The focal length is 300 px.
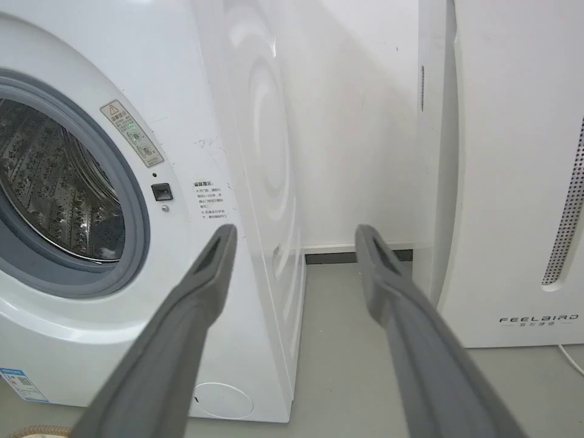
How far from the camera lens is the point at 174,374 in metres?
0.063

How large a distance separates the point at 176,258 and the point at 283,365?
26.4 centimetres

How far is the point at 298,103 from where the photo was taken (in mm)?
765

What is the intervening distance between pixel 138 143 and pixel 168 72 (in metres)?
0.099

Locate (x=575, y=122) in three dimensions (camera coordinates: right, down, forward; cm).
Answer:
(38.8, -13.2, 39.6)

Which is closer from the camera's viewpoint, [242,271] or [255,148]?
[242,271]

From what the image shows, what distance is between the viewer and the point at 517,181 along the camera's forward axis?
0.446 metres

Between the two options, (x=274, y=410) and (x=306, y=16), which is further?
(x=306, y=16)

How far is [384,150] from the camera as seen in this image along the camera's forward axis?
31.19 inches

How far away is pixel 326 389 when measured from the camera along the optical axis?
619 millimetres

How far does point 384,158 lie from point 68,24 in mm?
701

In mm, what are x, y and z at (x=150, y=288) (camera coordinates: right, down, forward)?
(-214, 104, 451)

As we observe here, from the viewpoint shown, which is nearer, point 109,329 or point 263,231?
point 263,231

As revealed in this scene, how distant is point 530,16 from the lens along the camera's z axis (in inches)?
13.91

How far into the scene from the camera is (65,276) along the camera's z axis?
19.77 inches

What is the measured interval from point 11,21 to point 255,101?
286 mm

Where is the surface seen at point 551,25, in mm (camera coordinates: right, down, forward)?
(321, -239, 353)

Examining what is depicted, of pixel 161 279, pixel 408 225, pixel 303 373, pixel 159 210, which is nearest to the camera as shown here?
pixel 159 210

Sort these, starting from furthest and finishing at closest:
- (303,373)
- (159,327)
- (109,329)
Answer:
(303,373) → (109,329) → (159,327)

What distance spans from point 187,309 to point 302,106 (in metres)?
0.760

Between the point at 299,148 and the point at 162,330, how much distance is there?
30.87 inches

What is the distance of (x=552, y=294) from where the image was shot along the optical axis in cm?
53.7

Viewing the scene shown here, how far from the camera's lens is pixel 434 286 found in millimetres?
613
